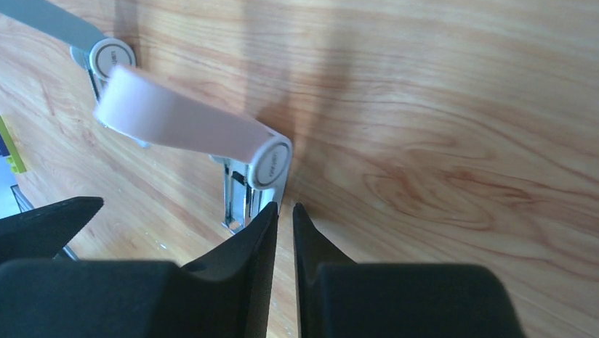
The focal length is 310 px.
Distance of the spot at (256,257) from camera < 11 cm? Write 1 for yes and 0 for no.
1
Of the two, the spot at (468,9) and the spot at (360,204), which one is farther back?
The spot at (360,204) is further away.
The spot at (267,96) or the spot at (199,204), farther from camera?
It would be the spot at (199,204).
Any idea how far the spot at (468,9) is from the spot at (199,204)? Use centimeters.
Close to 18.0 cm.
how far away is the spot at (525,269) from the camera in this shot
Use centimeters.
Looks like 9.9 cm.
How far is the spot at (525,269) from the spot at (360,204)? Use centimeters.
Somewhere around 5.8 cm.
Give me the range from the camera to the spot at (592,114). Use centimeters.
About 7.8 cm.
